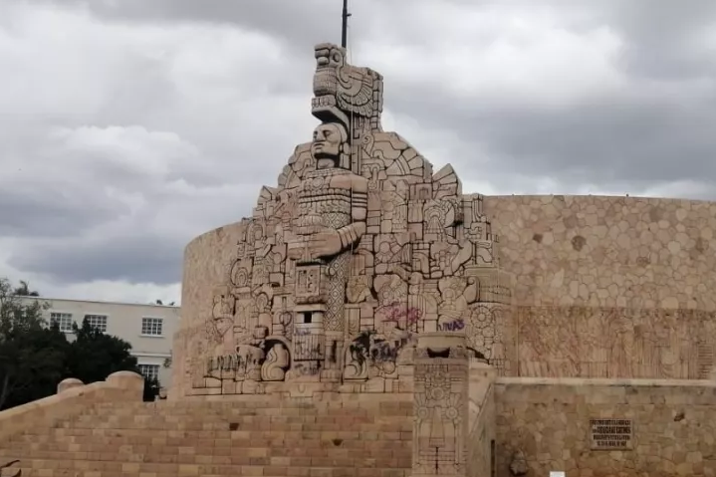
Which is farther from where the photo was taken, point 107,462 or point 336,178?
point 336,178

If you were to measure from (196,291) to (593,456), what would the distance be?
45.2 ft

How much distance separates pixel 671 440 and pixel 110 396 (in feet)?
37.0

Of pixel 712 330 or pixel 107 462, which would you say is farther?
pixel 712 330

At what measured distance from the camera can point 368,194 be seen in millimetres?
20146

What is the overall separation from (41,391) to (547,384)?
2875 cm

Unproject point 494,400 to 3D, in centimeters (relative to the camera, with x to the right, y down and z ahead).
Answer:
(209, 248, 1529)

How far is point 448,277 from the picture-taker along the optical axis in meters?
19.1

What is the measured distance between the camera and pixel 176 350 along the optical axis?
2746 centimetres

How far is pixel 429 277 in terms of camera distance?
758 inches

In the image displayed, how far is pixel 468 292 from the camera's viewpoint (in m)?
18.9

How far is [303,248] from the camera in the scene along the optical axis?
20.1m

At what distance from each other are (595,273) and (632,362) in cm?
189

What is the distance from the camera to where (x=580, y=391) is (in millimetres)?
15183

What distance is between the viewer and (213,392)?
69.3 ft

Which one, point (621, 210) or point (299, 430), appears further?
point (621, 210)

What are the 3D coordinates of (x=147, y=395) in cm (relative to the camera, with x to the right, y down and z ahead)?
(-893, 670, 4376)

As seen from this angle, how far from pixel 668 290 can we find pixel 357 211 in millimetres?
6438

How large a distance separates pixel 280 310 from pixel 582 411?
7.29 metres

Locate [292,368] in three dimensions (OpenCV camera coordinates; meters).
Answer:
(-1.27, 2.54, 19.74)

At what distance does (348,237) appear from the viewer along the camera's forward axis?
64.6 ft
